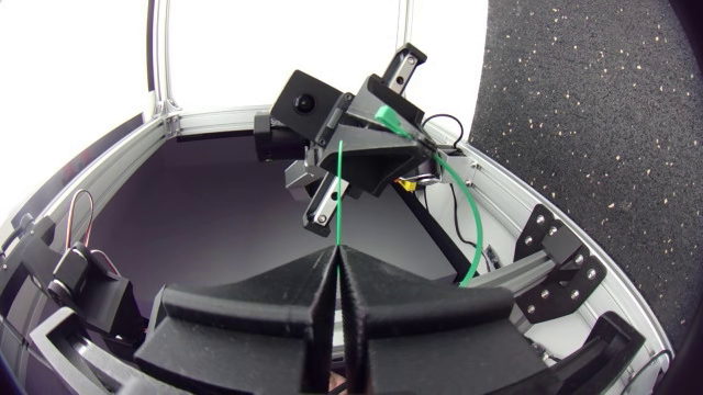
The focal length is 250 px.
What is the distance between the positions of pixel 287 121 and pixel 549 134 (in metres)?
0.366

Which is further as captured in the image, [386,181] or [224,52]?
[224,52]

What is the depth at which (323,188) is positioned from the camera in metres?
0.189

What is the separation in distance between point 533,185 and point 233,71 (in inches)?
31.07

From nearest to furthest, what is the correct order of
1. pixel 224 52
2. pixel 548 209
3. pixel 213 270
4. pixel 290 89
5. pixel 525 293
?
pixel 290 89
pixel 548 209
pixel 525 293
pixel 224 52
pixel 213 270

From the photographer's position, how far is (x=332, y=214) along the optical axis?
18.8cm

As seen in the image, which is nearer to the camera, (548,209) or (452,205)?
(548,209)

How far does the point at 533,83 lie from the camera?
28.5 centimetres

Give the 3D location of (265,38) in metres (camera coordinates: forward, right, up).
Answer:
(0.619, -0.223, 0.429)

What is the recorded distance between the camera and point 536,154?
0.994ft

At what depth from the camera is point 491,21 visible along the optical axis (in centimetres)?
33.3

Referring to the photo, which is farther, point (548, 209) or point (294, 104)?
point (548, 209)

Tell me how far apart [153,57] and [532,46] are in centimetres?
90.7

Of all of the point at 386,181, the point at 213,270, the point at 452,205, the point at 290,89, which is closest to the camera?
the point at 386,181

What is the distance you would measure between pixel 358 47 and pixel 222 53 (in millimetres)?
417

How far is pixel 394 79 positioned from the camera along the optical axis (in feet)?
0.563

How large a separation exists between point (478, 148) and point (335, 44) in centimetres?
51.3

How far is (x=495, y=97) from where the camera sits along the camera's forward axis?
0.376m

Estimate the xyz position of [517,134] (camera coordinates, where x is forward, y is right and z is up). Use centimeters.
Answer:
(33.8, 29.7, 8.5)

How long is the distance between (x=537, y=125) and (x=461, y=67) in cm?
24.7

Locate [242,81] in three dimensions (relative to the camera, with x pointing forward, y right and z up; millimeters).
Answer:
(667, -299, 312)

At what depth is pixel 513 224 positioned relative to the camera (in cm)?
33.7

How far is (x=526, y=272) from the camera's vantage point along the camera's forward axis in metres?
0.201
